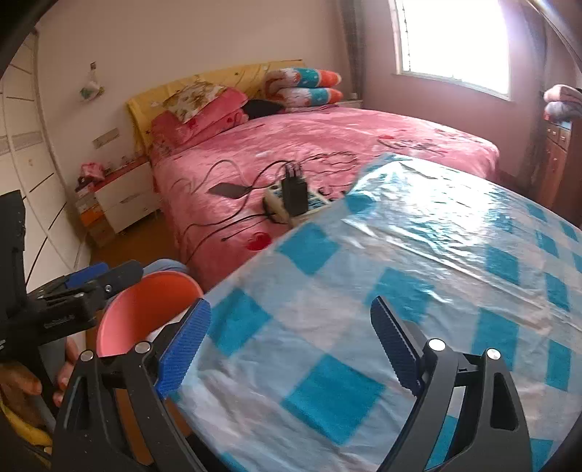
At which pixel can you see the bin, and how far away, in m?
(146,309), 0.347 m

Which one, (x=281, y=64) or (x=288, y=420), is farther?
(x=281, y=64)

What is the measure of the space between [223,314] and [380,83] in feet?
10.008

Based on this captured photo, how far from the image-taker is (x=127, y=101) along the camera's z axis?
119.4 centimetres

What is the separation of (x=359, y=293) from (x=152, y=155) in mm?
1761

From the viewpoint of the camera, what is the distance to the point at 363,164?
65.9 centimetres

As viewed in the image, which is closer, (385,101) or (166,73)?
(166,73)

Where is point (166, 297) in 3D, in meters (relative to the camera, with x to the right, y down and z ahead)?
(-0.237, 0.106, 0.362)

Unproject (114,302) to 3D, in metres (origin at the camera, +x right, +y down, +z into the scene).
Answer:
(-0.315, 0.109, 0.292)

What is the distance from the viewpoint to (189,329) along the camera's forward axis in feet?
0.287

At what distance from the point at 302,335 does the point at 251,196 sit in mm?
468

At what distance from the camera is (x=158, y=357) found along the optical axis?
0.211 ft

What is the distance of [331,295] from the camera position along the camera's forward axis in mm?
198

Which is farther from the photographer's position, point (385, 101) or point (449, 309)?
point (385, 101)

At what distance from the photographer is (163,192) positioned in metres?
1.004

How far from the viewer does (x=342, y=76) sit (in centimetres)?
234.0

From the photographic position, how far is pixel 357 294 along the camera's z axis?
0.195 m

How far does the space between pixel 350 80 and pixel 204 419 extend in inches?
128.17
